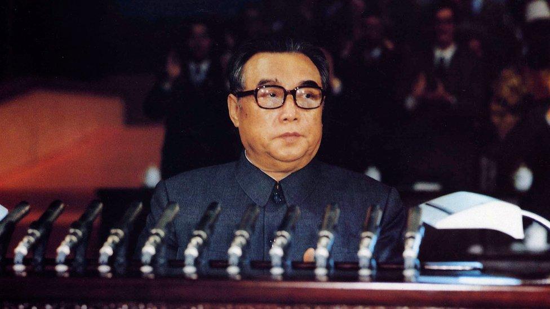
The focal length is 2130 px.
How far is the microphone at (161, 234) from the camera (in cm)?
362.4
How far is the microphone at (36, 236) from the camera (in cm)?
363.4
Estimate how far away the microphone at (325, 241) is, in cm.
361.5
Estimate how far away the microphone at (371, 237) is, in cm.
361.0
